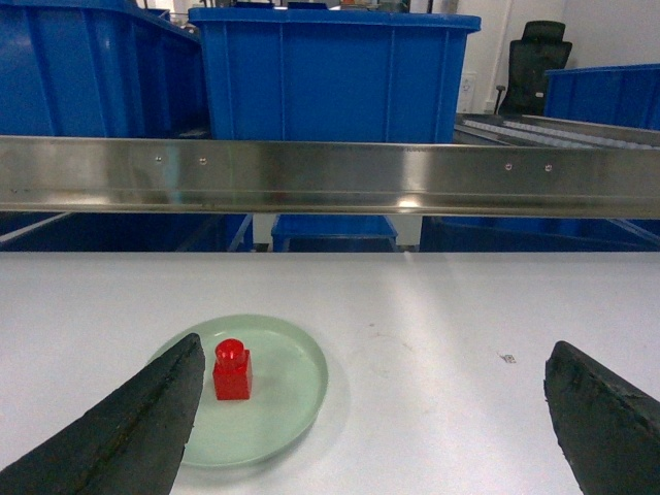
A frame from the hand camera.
pixel x=410, y=141 observed depth (centimetres):
55
which farther pixel x=436, y=375 or pixel x=99, y=436:
pixel x=436, y=375
depth separation pixel x=240, y=347 to pixel x=592, y=120 (centimetres):
77
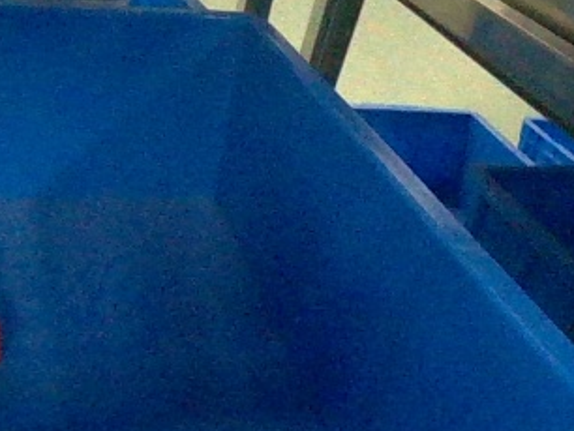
pixel x=70, y=345 observed depth (centimetres):
49
which farther pixel x=511, y=317 or pixel x=182, y=295:
pixel x=182, y=295
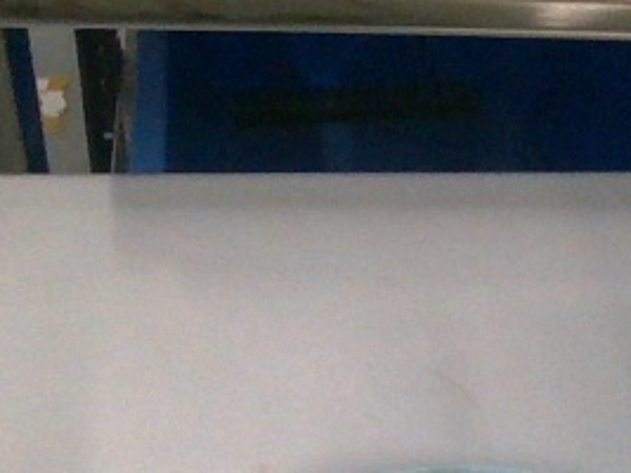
pixel x=159, y=282 observed depth (centimetres):
33
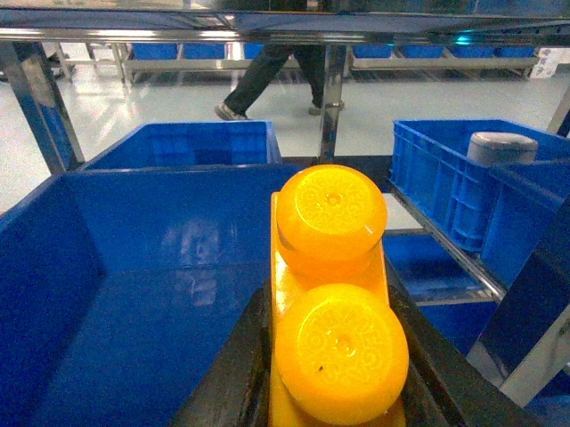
pixel x=457, y=174 observed depth (centimetres):
66
